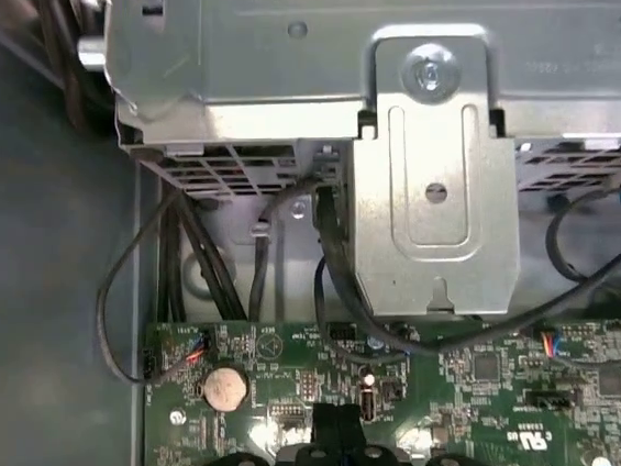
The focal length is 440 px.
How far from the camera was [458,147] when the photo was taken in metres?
0.131

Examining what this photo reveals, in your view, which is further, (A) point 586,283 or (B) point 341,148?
(A) point 586,283

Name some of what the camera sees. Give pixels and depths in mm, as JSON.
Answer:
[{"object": "round coin battery", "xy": [224, 389], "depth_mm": 197}, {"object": "silver drive cage", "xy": [428, 201], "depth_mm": 130}]

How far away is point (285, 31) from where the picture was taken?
0.135 metres

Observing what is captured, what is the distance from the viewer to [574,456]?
0.650 feet

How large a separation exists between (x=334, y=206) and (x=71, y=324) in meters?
0.101

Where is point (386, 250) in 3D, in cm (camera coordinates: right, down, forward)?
(2.2, 0.5, 12.8)

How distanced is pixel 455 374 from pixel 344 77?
0.145 metres

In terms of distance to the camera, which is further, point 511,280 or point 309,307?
point 309,307

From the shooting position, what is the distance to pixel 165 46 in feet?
0.432

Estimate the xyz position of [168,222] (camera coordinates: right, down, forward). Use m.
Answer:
(-0.074, -0.005, 0.226)

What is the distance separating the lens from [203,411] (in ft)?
0.664

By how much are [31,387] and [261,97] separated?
11.2 centimetres

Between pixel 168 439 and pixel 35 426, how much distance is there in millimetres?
84

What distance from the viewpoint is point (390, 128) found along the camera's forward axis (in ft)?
0.434

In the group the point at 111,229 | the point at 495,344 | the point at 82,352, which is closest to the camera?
the point at 82,352

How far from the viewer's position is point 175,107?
0.135 meters

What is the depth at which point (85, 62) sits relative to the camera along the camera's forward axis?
12.7cm
